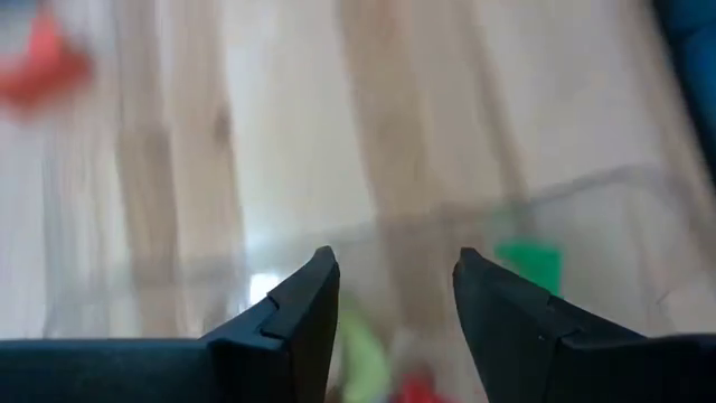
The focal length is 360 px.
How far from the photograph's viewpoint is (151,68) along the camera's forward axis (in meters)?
0.257

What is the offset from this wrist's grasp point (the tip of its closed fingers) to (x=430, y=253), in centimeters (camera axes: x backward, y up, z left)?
(-12.6, -1.2, -3.4)

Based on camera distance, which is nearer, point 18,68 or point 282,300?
point 282,300

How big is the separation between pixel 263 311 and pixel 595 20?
1.053 ft

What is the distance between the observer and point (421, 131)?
25.1 centimetres

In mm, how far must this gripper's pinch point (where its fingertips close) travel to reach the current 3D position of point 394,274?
126

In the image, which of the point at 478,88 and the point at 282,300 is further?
the point at 478,88

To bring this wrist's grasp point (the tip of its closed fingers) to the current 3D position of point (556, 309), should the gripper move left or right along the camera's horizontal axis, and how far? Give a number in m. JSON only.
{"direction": "right", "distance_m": 0.027}

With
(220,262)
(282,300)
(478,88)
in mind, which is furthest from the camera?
(478,88)

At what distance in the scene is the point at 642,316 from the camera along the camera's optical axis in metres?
0.230

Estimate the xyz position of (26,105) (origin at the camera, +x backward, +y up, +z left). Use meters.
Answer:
(-0.250, 0.069, 0.233)

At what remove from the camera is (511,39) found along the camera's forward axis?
0.265 m

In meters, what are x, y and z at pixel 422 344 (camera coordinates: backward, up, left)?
(-0.225, -0.087, -0.038)

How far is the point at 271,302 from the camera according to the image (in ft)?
0.231

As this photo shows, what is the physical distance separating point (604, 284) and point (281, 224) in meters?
0.214

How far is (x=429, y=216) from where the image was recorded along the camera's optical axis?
0.240 metres

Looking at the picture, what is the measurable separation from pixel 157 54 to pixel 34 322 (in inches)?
7.65

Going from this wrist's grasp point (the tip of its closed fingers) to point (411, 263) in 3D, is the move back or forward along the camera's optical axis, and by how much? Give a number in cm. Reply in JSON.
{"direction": "forward", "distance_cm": 12.4}

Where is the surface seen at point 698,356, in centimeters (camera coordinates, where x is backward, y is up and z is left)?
(-3.6, -1.5, -3.4)

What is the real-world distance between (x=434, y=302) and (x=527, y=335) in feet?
0.554

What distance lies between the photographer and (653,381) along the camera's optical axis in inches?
1.62

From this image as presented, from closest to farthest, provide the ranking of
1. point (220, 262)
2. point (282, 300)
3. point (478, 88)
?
point (282, 300) < point (220, 262) < point (478, 88)

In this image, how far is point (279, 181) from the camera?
9.57 inches

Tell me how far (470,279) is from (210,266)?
0.190 metres

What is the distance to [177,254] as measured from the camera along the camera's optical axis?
0.233 m

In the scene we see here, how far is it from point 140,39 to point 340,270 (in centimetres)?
22.1
